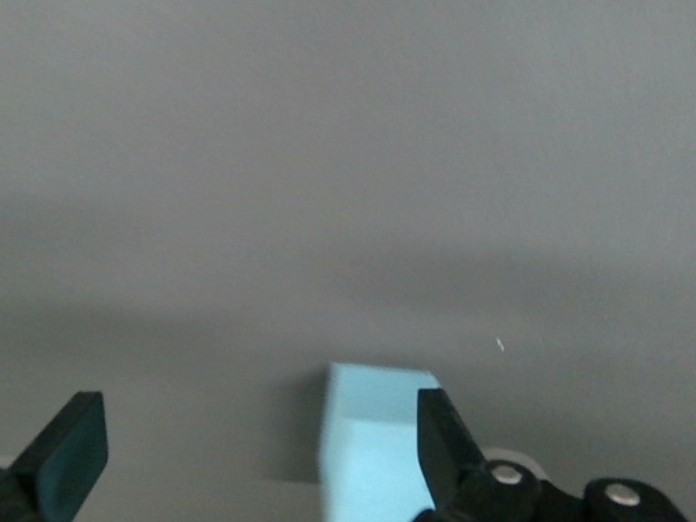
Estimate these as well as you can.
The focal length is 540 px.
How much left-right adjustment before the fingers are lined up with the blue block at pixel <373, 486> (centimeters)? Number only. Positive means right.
+4.9
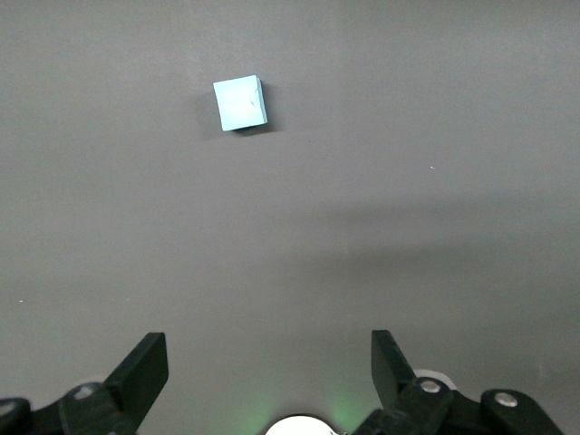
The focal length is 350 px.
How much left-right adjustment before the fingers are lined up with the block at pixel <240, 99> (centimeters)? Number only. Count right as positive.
-6.0
